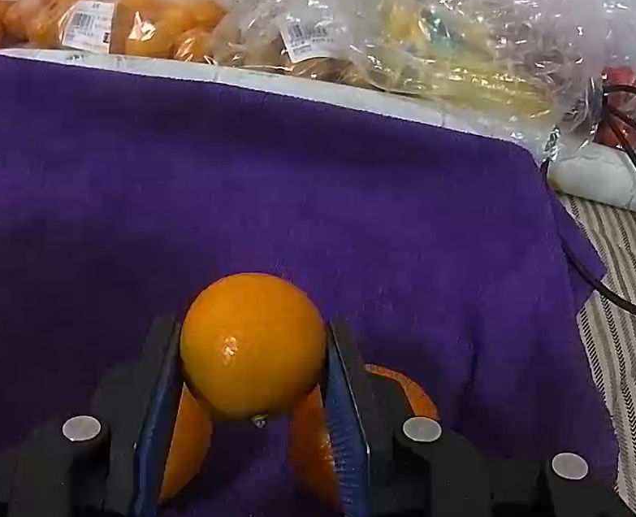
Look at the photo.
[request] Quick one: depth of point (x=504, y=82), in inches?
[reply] Its depth is about 9.4 in.
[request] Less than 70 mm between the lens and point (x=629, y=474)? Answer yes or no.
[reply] no
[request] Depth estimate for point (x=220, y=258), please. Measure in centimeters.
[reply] 20.1 cm.
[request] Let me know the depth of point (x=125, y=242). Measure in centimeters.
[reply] The camera is 20.1 cm from point (x=125, y=242).
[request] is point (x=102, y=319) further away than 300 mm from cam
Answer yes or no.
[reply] no
